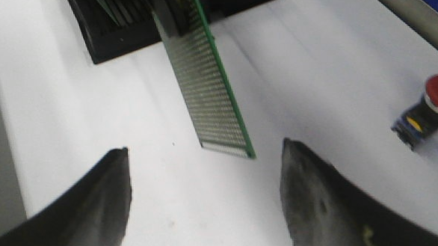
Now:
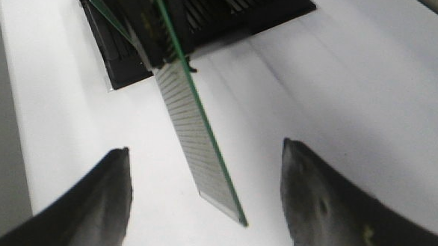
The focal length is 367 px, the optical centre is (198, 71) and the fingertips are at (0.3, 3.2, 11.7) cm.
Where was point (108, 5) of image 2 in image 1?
out of view
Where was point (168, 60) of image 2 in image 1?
[190, 30]
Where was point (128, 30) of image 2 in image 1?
[155, 2]
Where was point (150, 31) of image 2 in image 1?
[179, 3]
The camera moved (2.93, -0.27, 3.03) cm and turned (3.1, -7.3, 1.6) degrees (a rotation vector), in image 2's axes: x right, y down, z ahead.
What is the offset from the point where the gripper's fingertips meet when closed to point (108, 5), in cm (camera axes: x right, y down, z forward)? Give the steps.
Match in image 1: out of view, so can't triangulate
Estimated depth ≈ 13.3 cm
Right of the camera = (x − centre x) × depth ÷ focal length = (108 − 198) × 13.3 ÷ 367 = -3.3 cm
Down from the camera = (y − centre y) × depth ÷ focal length = (5 − 71) × 13.3 ÷ 367 = -2.4 cm
Offset = (right, down, depth) − fingertips = (-3.3, -2.4, 13.3) − (0.3, 3.2, 11.7) = (-3.6, -5.6, 1.6) cm
Would the fingertips close on that exact spot? no
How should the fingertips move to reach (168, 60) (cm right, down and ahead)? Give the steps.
Match in image 1: (190, 30)
Lens distortion: small
Corrected for the turn = (190, 30) rotated by (-3.1, 7.3, -1.6) degrees = (236, 49)
Disparity in x = 236 − 168 = 68 px
Pixels from centre = 236 − 198 = 38 px
Depth = (focal length × move right − pixels from centre × move ahead) ÷ disparity = (367 × 2.93 − 38 × 3.03) ÷ 68 = (1075.31 − 115.14) ÷ 68 = 960.17 ÷ 68 = 14.1 cm
Right of the camera = (x − centre x) × depth ÷ focal length = (168 − 198) × 14.1 ÷ 367 = -1.2 cm
Down from the camera = (y − centre y) × depth ÷ focal length = (60 − 71) × 14.1 ÷ 367 = -0.4 cm
Offset = (right, down, depth) − fingertips = (-1.2, -0.4, 14.1) − (0.3, 3.2, 11.7) = (-1.5, -3.6, 2.4) cm
Would the fingertips close on that exact spot? no
